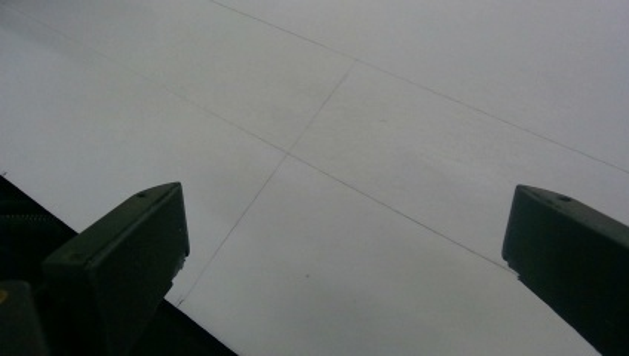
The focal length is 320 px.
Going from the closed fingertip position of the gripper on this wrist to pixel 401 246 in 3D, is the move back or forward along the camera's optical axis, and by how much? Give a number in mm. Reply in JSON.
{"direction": "forward", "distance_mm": 69}

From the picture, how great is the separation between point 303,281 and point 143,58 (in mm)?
210

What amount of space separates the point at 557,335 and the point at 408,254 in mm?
80

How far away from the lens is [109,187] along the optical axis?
0.205 m

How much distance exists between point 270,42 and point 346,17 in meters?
0.065

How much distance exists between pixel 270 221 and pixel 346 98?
0.100m

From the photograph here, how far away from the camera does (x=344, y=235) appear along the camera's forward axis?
0.185 m

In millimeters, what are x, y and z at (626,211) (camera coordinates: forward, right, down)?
(183, 179, 19)

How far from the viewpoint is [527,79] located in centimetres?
22.5

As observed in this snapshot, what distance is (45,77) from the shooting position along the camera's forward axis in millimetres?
246

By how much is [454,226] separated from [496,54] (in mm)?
140

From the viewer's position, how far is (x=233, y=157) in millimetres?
210

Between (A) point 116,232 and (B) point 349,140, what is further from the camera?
(B) point 349,140

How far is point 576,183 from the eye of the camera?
191 mm

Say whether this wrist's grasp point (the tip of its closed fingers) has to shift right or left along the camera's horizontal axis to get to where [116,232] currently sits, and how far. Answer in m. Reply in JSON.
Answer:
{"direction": "left", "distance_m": 0.050}

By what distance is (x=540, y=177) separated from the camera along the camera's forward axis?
19.4 centimetres

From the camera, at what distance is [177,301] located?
17.4 centimetres

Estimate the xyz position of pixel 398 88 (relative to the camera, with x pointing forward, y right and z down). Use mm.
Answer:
(227, 60, -64)

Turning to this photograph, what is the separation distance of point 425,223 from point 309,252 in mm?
69

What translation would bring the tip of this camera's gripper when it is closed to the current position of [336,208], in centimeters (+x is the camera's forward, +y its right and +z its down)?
(8.0, 0.5, 0.9)

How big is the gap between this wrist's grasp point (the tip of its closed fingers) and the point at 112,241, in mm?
69

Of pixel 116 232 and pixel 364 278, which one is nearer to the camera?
pixel 116 232

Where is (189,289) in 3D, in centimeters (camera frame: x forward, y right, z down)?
(17.7, -6.8, 6.1)

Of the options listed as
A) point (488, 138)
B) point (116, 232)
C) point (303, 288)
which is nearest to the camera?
point (116, 232)

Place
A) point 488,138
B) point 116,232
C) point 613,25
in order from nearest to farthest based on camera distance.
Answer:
point 116,232 < point 488,138 < point 613,25

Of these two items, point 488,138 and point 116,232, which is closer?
point 116,232

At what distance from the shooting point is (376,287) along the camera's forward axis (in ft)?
0.568
